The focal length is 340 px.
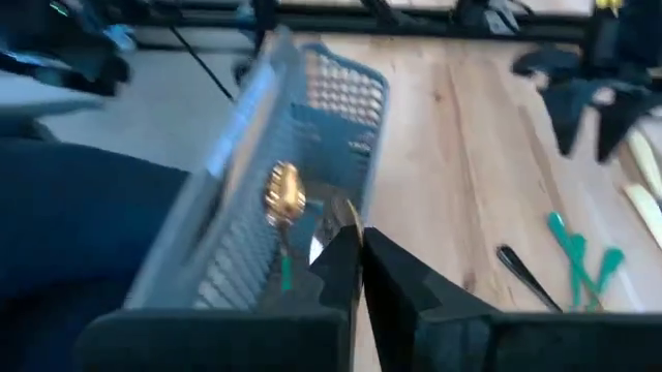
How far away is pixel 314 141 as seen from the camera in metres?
0.341

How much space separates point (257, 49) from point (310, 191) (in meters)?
0.319

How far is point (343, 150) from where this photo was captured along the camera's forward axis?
34.4 cm

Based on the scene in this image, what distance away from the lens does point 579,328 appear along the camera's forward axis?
3.5 cm

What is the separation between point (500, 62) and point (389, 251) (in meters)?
0.583

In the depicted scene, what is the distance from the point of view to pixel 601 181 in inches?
16.62

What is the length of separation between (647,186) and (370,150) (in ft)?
1.215

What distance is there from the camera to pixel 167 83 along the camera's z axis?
1528 mm

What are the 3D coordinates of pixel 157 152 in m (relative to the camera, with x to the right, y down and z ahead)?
(-0.672, -0.125, 1.309)

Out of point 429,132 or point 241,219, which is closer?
point 241,219

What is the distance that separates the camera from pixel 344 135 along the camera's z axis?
1.071 feet

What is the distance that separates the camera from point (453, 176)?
425mm

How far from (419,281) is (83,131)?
1675 millimetres

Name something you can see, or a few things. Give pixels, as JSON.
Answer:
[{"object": "green handle", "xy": [286, 273]}]

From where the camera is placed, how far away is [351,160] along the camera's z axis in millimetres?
356

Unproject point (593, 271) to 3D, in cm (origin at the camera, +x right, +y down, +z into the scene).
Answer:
(28.3, 9.3, 35.7)

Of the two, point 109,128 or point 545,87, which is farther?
point 109,128

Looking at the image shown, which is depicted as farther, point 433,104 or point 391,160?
point 433,104
